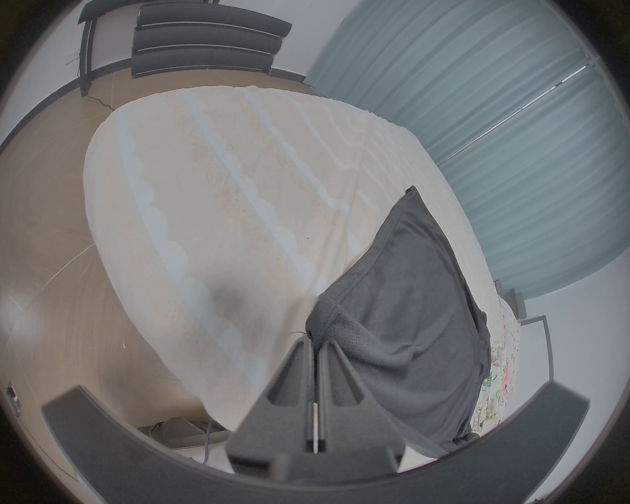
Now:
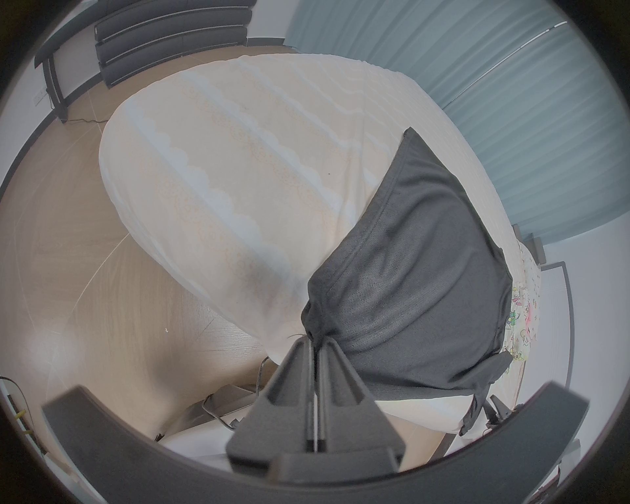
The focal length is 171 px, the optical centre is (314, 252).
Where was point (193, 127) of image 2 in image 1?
[170, 160]
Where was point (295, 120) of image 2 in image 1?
[284, 170]
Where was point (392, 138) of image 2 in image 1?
[385, 199]
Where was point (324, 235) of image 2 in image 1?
[286, 313]
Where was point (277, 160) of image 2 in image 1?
[250, 217]
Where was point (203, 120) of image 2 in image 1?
[183, 153]
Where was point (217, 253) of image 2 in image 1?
[163, 317]
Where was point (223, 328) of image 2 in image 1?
hidden
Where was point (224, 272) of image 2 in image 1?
[169, 339]
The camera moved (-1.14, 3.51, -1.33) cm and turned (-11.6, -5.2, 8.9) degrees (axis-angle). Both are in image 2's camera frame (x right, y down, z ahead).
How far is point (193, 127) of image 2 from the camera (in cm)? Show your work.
Match in image 1: (170, 160)
Lens distortion: too large to triangulate
Depth by eye ~ 11.2 cm
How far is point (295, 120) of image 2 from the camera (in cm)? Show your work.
Match in image 1: (284, 170)
Lens distortion: too large to triangulate
Depth by eye ~ 16.2 cm
